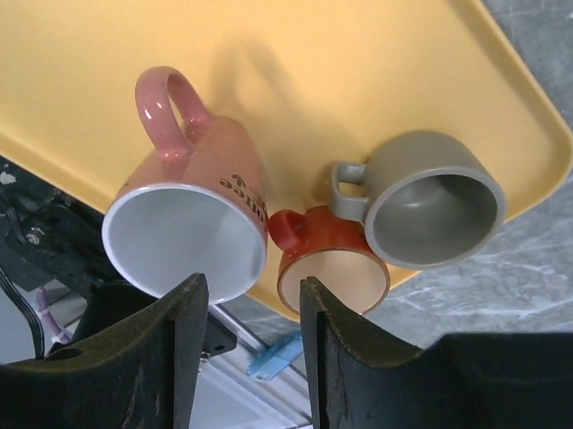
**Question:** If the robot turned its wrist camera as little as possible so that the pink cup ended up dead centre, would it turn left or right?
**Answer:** Left.

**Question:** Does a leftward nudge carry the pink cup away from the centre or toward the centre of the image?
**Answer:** Away from the centre.

